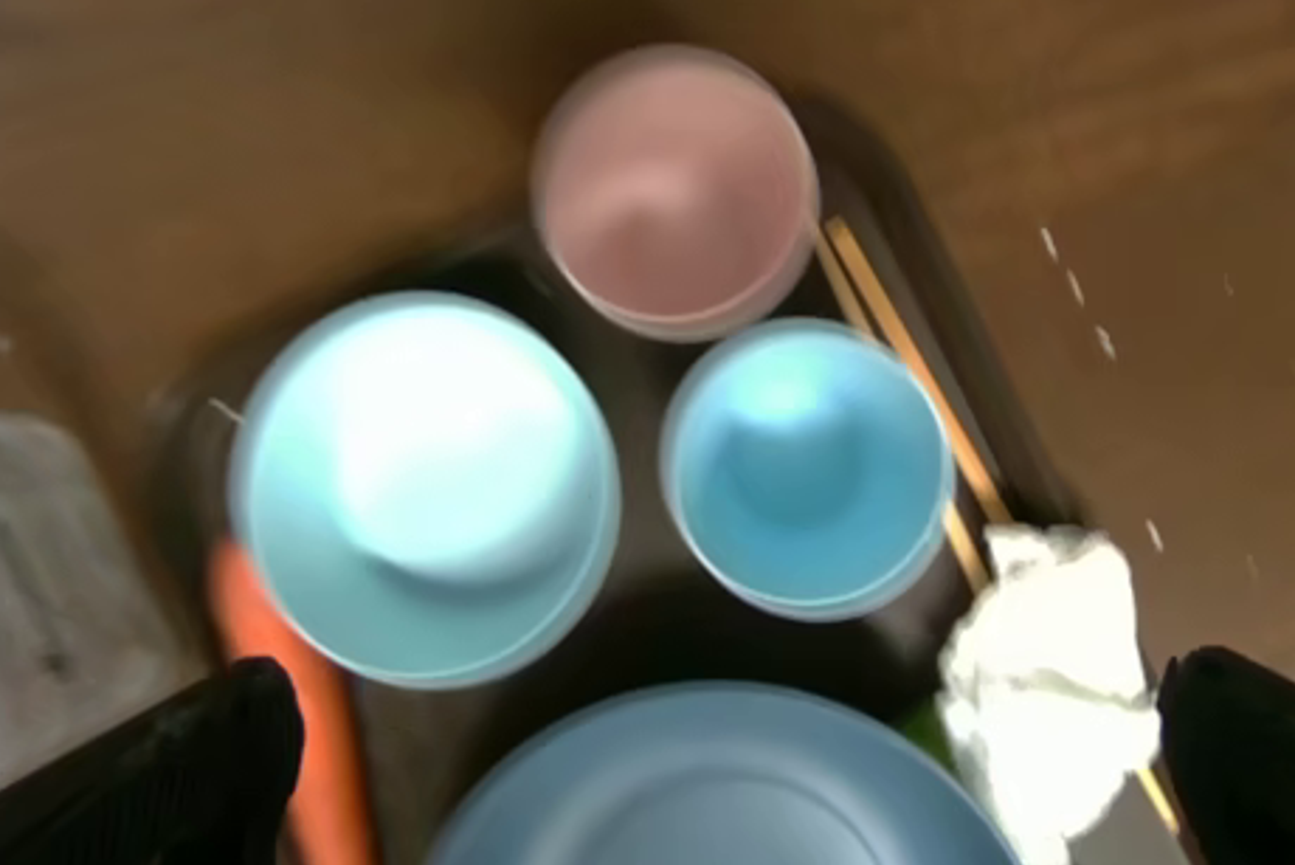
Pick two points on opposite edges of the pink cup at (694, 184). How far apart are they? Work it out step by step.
True size ~ 7.6 cm
Edge pixels: (553, 255), (797, 133)
Apparent size = sqrt((797 - 553)**2 + (255 - 133)**2) = 273 px
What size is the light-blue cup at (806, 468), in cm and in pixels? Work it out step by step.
True size ~ 8.2 cm
Edge pixels: (723, 342), (892, 596)
Apparent size = sqrt((892 - 723)**2 + (596 - 342)**2) = 305 px
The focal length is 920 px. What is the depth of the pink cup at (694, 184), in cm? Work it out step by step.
Distance = focal length * true size / apparent size = 920 * 7.6 / 273 = 25.6 cm
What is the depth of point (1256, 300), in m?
0.334
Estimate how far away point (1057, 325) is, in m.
0.335
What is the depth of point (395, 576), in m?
0.327
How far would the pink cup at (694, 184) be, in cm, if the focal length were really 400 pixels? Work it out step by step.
Distance = focal length * true size / apparent size = 400 * 7.6 / 273 = 11.1 cm
